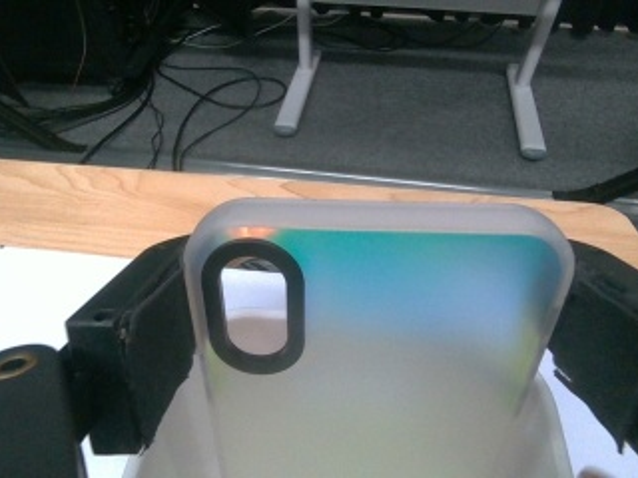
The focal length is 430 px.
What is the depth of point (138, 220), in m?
0.292
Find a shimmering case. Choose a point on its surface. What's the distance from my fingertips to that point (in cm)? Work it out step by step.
Where the fingertips would meet: pixel (358, 270), depth ≈ 11.2 cm
Shimmering case: pixel (425, 293), depth ≈ 7.8 cm
Ahead = object depth - fingertip depth = 7.8 - 11.2 = -3.4 cm
Right of the fingertips ≈ 0.9 cm
Down from the fingertips ≈ 0.2 cm
Total distance = √(ahead² + right² + down²) = √((-3.4)² + 0.9² + 0.2²) = 3.5 cm
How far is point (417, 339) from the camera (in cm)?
8.2
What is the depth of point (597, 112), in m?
1.432
